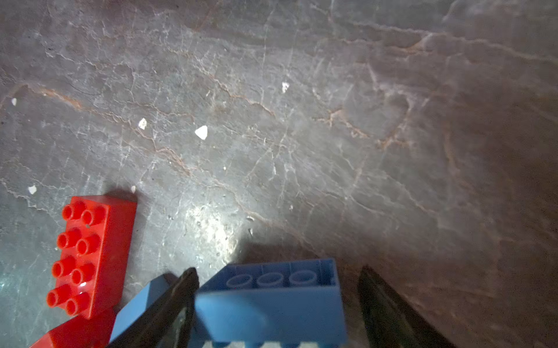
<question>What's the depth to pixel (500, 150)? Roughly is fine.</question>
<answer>Close to 4 inches.</answer>
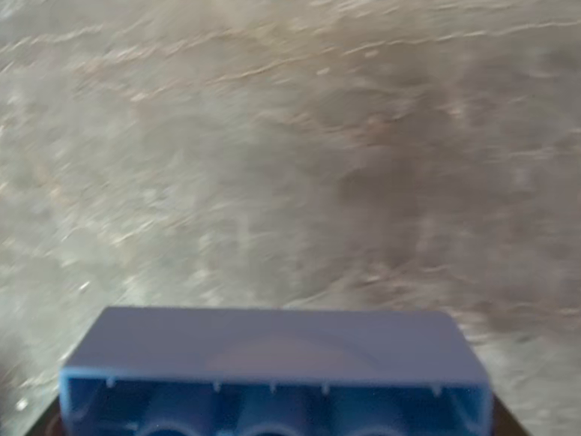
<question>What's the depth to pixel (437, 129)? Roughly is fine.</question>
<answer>Close to 7 inches.</answer>
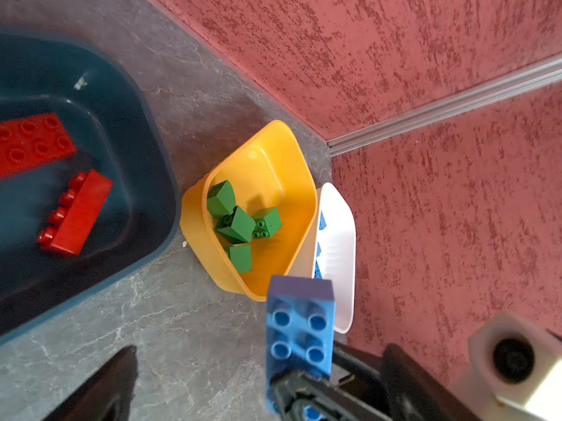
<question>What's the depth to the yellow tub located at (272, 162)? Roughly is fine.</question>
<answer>Close to 18 inches.</answer>
